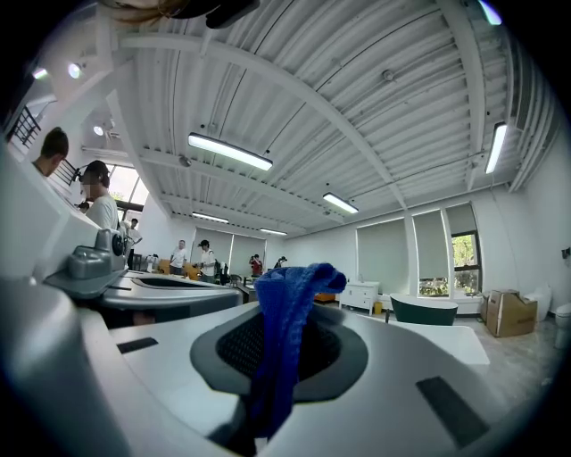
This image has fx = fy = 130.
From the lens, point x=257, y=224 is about 500 cm away.
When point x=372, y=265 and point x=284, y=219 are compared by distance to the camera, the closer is point x=372, y=265.
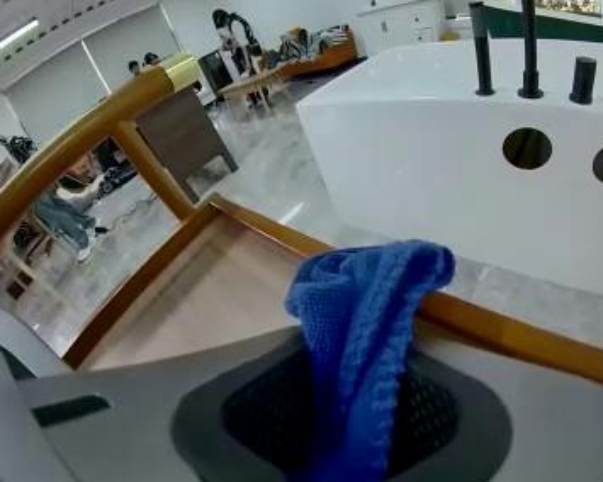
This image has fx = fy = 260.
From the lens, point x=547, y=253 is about 53 cm away.
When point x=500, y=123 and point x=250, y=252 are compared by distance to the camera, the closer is point x=250, y=252.
